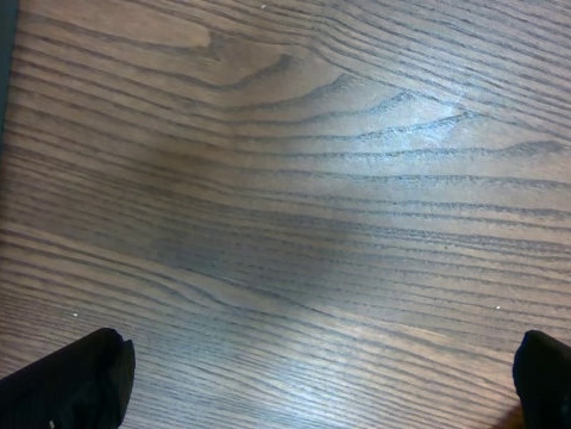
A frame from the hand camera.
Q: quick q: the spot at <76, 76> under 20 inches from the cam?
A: Yes.
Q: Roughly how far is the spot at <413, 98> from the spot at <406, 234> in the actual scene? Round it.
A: ~3 inches
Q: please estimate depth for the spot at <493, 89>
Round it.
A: About 7 inches from the camera.
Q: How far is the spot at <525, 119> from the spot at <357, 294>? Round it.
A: I get 5 inches.
